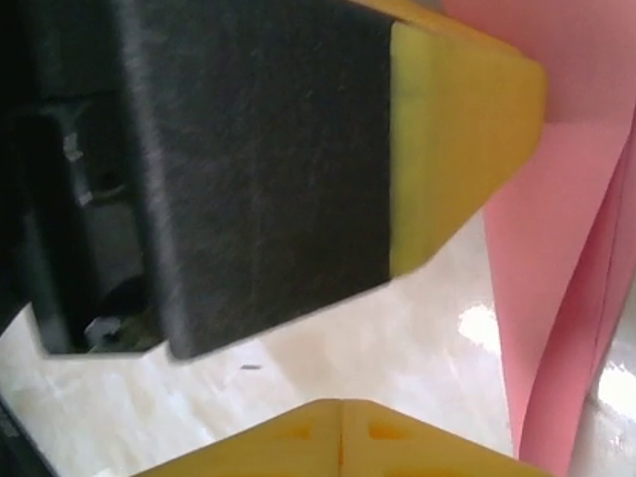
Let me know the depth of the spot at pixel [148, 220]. 7.1 cm
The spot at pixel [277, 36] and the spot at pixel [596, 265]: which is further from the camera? The spot at pixel [596, 265]
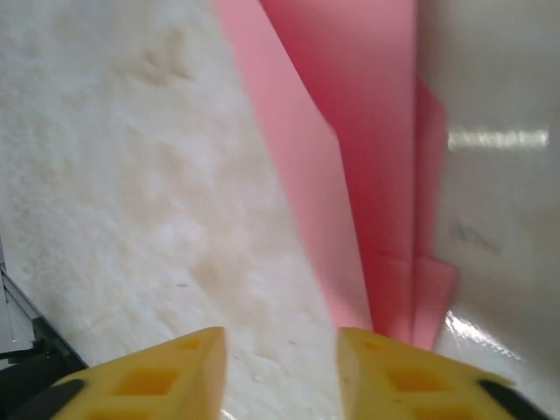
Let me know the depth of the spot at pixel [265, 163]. 14.2 cm
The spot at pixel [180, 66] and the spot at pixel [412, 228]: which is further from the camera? The spot at pixel [180, 66]
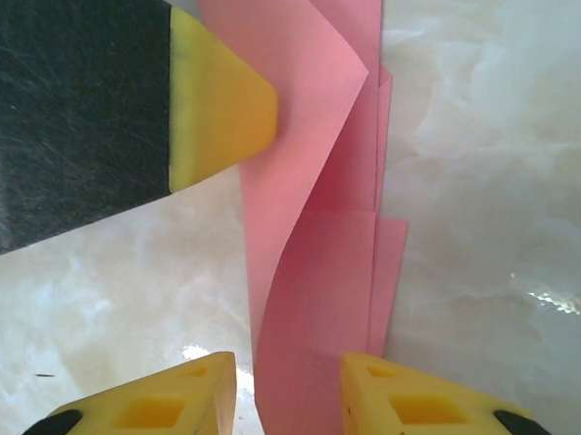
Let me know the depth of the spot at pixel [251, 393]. 12.1 cm
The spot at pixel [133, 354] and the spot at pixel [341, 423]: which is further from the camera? The spot at pixel [133, 354]
